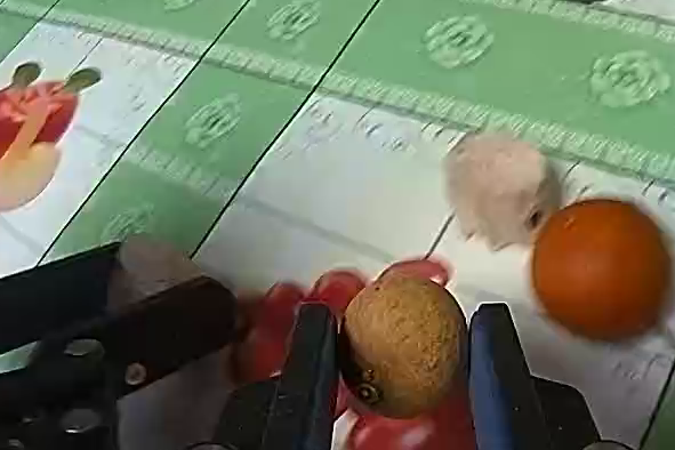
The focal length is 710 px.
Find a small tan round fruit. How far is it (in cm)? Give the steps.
Location: (406, 329)
Edges: (402, 272), (402, 417)
Apparent size = 417 − 272 = 145 px
Physical size ≈ 2.5 cm
Depth = focal length × physical size ÷ apparent size = 710 × 2.5 ÷ 145 = 12.2 cm
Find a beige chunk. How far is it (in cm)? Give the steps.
Location: (500, 185)
Edges: (463, 230), (531, 144)
Apparent size = √((531 − 463)² + (230 − 144)²) = 110 px
Physical size ≈ 2.7 cm
Depth = focal length × physical size ÷ apparent size = 710 × 2.7 ÷ 110 = 17.4 cm
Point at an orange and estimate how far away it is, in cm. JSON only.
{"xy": [602, 257], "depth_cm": 13.7}
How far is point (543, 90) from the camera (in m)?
0.207
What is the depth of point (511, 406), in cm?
9.1
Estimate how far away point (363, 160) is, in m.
0.210
